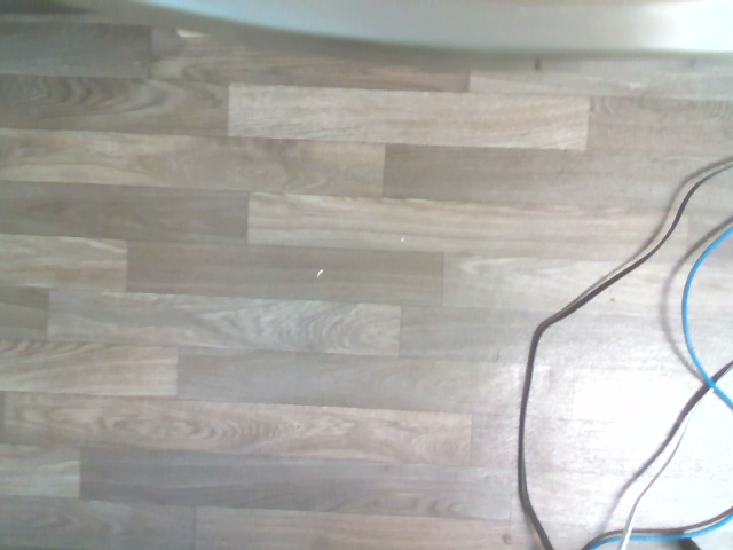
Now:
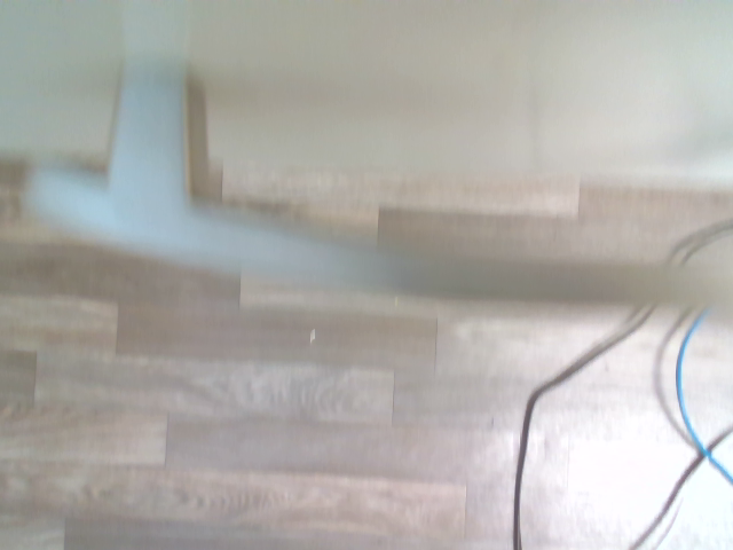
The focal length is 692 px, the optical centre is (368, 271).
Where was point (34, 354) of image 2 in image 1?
[47, 291]
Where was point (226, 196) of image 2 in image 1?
[231, 131]
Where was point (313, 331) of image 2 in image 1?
[320, 267]
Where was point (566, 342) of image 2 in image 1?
[572, 274]
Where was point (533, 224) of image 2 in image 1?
[540, 156]
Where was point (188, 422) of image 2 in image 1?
[199, 355]
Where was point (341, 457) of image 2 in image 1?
[349, 389]
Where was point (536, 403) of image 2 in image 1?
[542, 335]
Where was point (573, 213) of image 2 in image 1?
[581, 146]
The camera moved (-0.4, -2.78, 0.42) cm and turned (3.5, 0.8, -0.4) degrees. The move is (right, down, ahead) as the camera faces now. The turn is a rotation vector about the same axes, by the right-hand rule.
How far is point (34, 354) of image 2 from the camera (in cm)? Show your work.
Same point in image 1: (47, 291)
Lens distortion: small
Corrected for the turn = (47, 291) rotated by (-3.5, -0.8, 0.4) degrees = (34, 331)
Shift in y = 331 - 354 = -23 px
Pixels from centre = 331 - 271 = 60 px
Depth = (focal length × move down - pixels from centre × move ahead) / shift = (692 × (-2.78) - 60 × 0.42) / (-23) = (-1923.76 - 25.2) / (-23) = -1948.96 / (-23) = 84.7 cm
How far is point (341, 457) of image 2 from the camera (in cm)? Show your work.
Same point in image 1: (349, 389)
Lens distortion: small
Corrected for the turn = (349, 389) rotated by (-3.5, -0.8, 0.4) degrees = (338, 433)
Shift in y = 433 - 457 = -24 px
Pixels from centre = 433 - 271 = 162 px
Depth = (focal length × move down - pixels from centre × move ahead) / shift = (692 × (-2.78) - 162 × 0.42) / (-24) = (-1923.76 - 68.04) / (-24) = -1991.8 / (-24) = 83.0 cm
